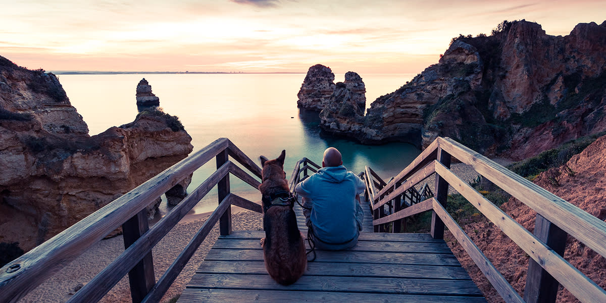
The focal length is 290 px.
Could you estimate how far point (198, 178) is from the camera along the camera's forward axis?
92.8 feet

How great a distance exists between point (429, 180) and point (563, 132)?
1065 centimetres

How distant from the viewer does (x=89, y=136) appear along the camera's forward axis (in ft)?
48.9

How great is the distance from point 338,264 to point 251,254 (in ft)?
3.24

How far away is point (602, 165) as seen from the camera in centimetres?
589

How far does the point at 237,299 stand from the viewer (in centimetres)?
261

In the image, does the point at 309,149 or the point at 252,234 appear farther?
the point at 309,149

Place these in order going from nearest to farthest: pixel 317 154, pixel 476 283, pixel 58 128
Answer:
pixel 476 283 < pixel 58 128 < pixel 317 154

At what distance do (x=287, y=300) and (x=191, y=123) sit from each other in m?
70.7

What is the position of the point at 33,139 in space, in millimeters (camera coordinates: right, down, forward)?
(-11562, -530, 12617)

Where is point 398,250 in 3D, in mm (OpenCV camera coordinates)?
(1122, 1163, 3471)

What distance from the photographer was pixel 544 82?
27.0 metres

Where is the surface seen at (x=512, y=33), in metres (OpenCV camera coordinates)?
(20.67, -11.62, 29.02)

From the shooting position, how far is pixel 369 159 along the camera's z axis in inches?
1292

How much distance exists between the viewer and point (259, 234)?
12.9ft

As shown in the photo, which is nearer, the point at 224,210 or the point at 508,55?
the point at 224,210

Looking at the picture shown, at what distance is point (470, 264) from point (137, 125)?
1741 cm

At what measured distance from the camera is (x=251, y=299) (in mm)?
2604

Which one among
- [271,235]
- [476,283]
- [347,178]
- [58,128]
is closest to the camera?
[271,235]

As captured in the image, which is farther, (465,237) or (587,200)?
(587,200)

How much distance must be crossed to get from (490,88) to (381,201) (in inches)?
1196

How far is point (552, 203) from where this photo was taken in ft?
5.46

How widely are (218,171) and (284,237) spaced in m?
1.25
